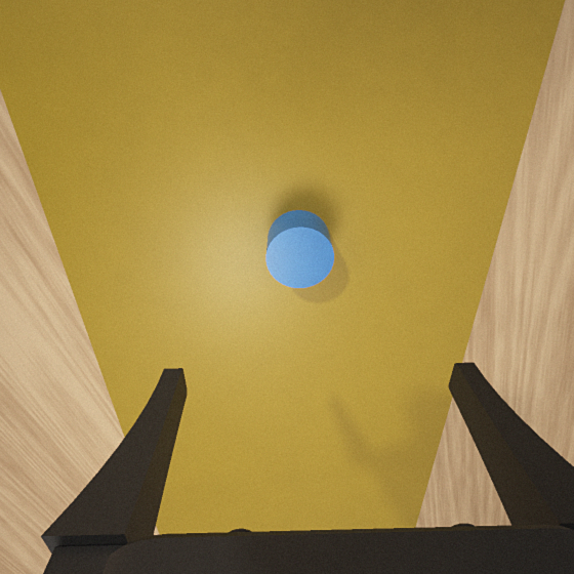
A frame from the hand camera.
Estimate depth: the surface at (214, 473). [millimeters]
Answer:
328 mm.
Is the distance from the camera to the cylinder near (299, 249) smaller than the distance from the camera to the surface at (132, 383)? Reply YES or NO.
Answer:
YES.
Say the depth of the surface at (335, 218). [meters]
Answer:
0.212 m.
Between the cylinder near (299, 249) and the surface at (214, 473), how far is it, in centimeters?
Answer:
23.0 cm.
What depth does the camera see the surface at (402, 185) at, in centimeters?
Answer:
20.3 cm.
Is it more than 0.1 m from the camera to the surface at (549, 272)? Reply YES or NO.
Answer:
YES.
